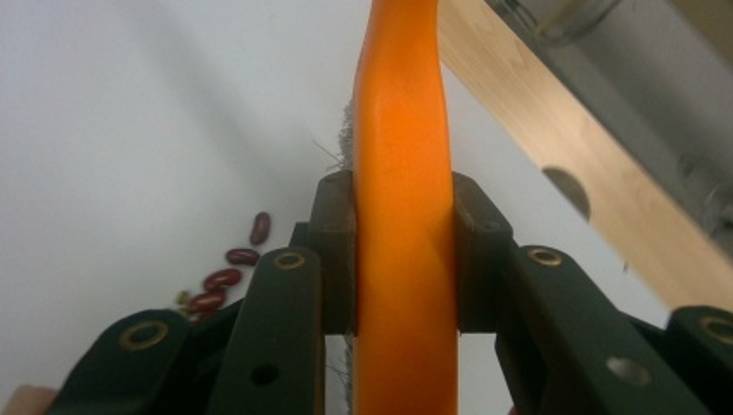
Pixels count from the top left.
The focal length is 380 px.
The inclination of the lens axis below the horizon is 64 deg.
